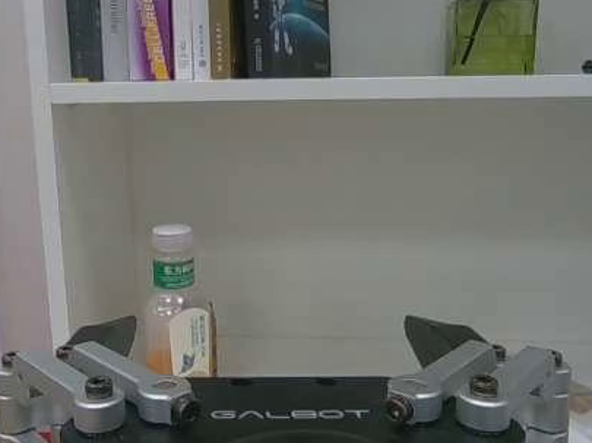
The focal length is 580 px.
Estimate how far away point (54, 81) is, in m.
0.517
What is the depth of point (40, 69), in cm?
47.8
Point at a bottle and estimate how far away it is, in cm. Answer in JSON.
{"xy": [500, 47], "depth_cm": 65.5}
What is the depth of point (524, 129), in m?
0.708
